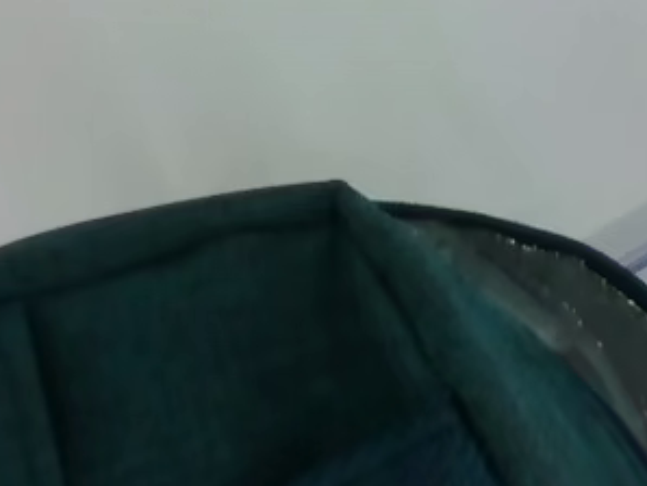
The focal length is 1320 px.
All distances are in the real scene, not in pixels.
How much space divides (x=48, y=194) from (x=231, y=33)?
0.148 meters

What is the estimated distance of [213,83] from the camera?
1.803ft

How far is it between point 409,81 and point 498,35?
10.8cm

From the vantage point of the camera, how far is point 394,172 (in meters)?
0.613

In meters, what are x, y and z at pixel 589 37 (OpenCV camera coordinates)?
(0.163, -0.126, 0.822)

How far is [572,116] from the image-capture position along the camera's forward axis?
29.87 inches

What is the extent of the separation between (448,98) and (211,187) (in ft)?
0.641

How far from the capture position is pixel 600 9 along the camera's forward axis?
2.790 feet

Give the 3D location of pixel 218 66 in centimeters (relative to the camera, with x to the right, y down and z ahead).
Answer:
(-4.5, -7.5, 55.7)

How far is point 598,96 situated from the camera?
79.5 cm

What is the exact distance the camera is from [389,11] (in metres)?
0.674

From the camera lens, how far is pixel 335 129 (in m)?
0.595

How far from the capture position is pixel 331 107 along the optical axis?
1.969 feet

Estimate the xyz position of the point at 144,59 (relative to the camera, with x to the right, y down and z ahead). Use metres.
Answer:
(-0.072, -0.074, 0.526)

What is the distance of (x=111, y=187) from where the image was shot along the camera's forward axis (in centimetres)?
48.1
